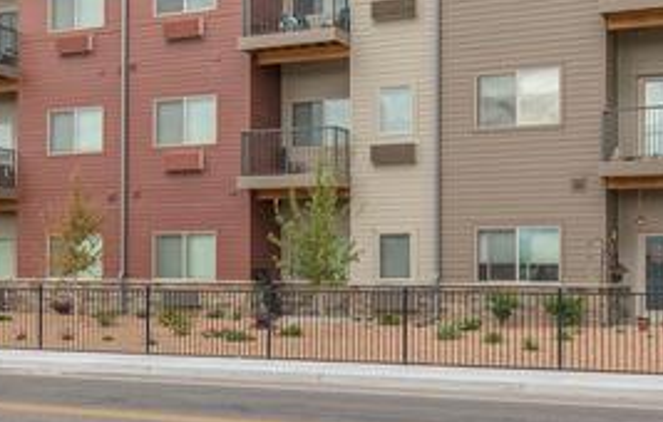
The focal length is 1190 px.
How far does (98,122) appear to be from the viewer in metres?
34.9

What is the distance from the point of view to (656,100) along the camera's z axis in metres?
29.6

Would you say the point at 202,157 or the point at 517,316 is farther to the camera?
the point at 202,157

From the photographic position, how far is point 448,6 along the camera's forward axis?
1205 inches

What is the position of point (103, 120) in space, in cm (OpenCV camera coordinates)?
(-670, -265, 3481)

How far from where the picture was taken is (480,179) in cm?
3002

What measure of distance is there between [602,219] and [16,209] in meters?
17.6

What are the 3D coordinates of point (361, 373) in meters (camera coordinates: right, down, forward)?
(0.44, 2.41, 17.63)

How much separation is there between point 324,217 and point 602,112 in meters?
6.99

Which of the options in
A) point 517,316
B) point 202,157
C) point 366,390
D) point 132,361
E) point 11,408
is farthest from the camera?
point 202,157

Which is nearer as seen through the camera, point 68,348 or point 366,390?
point 366,390

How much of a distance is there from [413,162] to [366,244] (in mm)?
2427

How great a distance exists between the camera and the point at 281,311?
27412 millimetres

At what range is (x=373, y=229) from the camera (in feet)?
102

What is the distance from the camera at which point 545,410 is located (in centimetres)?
1406

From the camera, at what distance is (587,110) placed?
2891cm

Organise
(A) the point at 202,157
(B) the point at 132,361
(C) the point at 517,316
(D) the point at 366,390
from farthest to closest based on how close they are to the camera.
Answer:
(A) the point at 202,157, (C) the point at 517,316, (B) the point at 132,361, (D) the point at 366,390

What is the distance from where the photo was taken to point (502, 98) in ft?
98.5

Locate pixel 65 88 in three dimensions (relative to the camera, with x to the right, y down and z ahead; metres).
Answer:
(-7.91, -3.66, 35.32)

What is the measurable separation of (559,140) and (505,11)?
352 centimetres

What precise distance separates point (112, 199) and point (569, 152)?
43.2 feet

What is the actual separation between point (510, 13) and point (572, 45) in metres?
1.79

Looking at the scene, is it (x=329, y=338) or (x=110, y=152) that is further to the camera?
(x=110, y=152)
